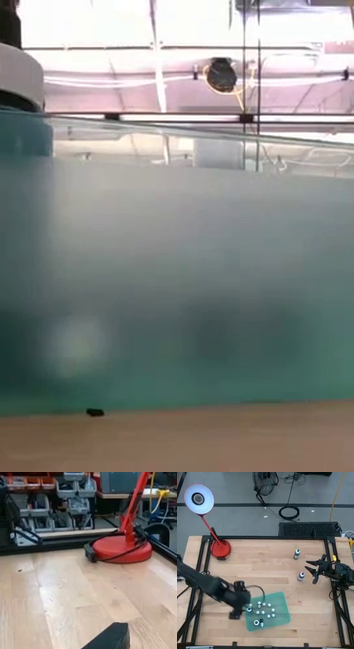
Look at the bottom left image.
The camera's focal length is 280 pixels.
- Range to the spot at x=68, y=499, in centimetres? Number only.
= 237.1
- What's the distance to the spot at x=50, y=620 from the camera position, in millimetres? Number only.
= 434
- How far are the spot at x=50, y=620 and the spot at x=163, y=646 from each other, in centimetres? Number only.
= 17.5
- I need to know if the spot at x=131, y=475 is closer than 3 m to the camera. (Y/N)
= Y
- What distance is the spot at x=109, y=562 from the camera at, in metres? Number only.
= 0.655
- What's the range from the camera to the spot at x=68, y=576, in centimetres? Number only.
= 58.9
